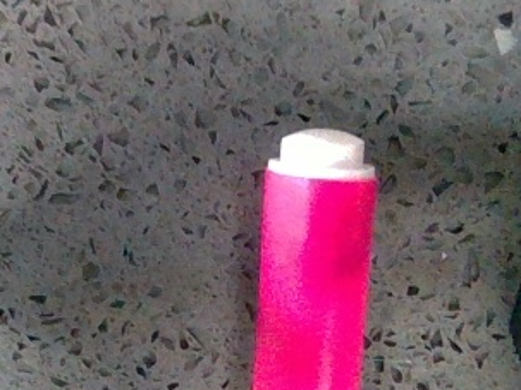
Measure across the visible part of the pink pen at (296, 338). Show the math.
True span ≈ 1.4 cm
Edge pixels: (257, 336), (362, 343)
Span in the image = √((362 - 257)² + (343 - 336)²) = 105 px
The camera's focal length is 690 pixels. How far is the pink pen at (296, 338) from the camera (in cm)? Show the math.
Distance from the camera = focal length · true span / span in the image = 690 · 1.4 / 105 = 9.2 cm
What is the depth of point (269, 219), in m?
0.095
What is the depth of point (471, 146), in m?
0.100
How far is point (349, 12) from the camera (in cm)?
10.0
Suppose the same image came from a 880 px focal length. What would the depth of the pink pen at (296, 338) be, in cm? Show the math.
Distance from the camera = focal length · true span / span in the image = 880 · 1.4 / 105 = 11.7 cm
